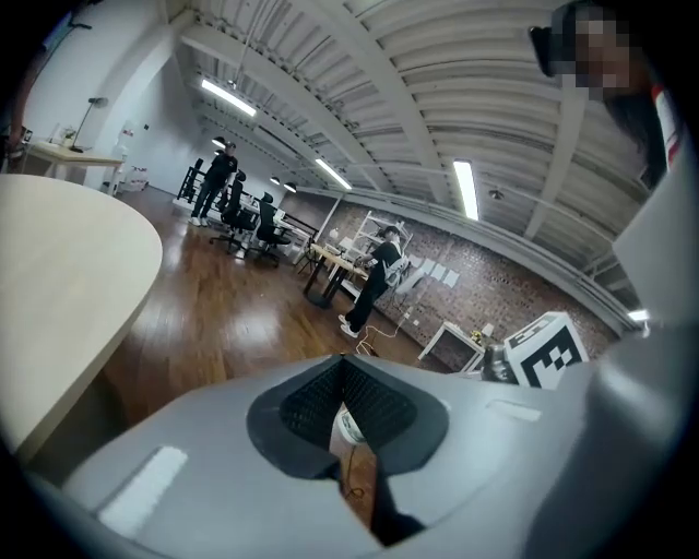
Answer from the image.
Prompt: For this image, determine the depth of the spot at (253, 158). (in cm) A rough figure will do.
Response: about 409 cm

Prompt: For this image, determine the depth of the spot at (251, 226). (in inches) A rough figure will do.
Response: about 95 in

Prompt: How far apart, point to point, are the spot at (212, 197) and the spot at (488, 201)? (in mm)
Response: about 4856 mm

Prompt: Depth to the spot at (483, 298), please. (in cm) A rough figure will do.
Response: about 230 cm

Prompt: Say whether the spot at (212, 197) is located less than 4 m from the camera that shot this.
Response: yep

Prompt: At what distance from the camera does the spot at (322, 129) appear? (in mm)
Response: about 2223 mm

